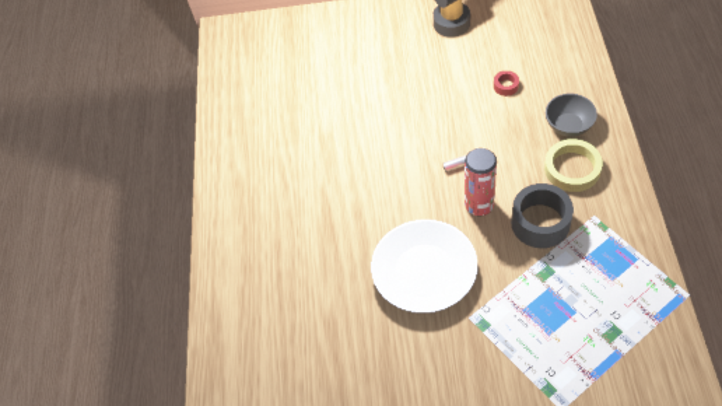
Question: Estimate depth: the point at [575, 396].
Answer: Around 1.16 metres.

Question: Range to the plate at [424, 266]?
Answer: Around 1.32 metres.

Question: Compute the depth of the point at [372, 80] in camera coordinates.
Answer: Around 1.57 metres.

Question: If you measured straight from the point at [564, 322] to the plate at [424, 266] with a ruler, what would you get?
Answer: Around 0.25 metres.

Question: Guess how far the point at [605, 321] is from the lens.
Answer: Around 1.23 metres.

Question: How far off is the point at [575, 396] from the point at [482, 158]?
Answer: Around 0.41 metres.

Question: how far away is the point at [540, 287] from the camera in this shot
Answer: Around 1.27 metres.

